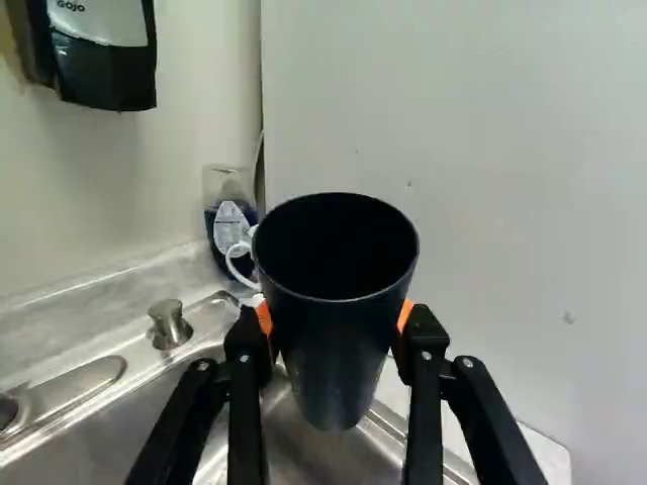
1. Relative to the spot at pixel <568, 148>, how far back does the spot at pixel <147, 285> sit? Answer in inches.
7.3
2. What's the z-distance of the spot at pixel <150, 325> from the camera? Answer in inches.
15.3
3. How far does the spot at pixel <591, 180> lie from the point of view of this shot? Answer in inches.
8.2
4. How far back from the lens is the spot at pixel <587, 104>? Answer in inches.
7.8
5. Checking: how far is the spot at pixel <576, 391> from my camera right now? Answer in inches.
10.1
6. What's the range from the camera to the spot at pixel <527, 255>? Answer in inches.
9.9
